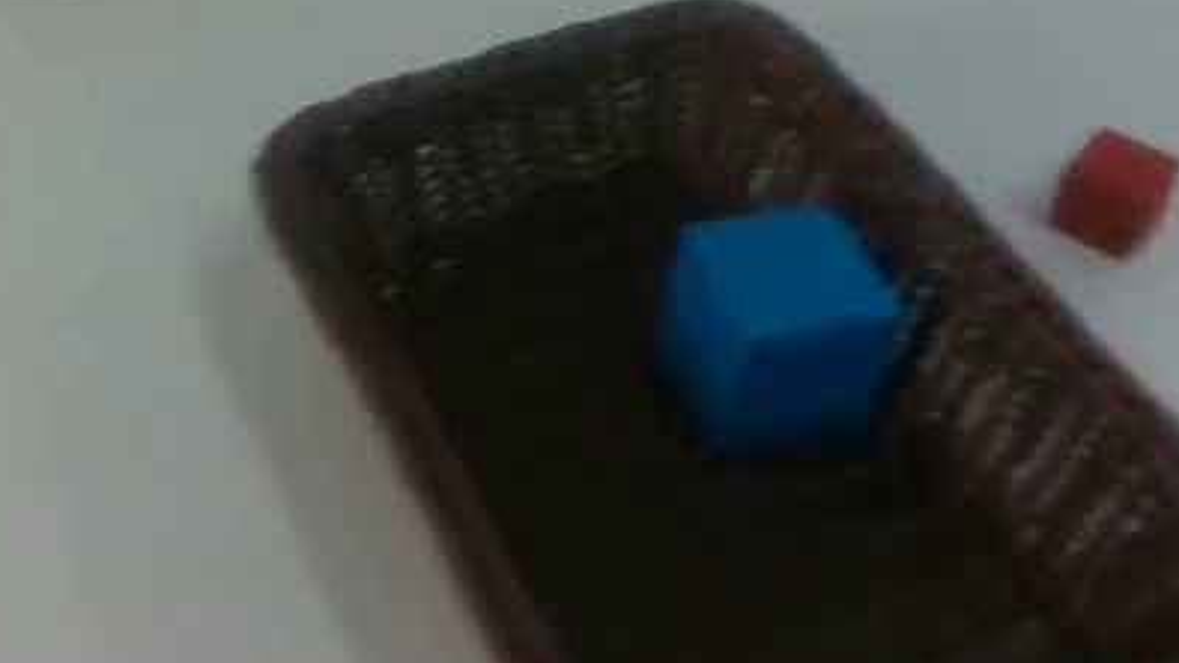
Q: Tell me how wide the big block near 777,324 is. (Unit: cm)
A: Around 7.9 cm.
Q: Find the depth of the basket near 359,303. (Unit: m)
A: Around 0.530 m.
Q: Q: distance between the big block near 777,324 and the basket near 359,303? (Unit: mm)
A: Around 119 mm.
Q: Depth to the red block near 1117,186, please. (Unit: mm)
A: Around 609 mm.
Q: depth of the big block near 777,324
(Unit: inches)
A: Around 20.4 in.
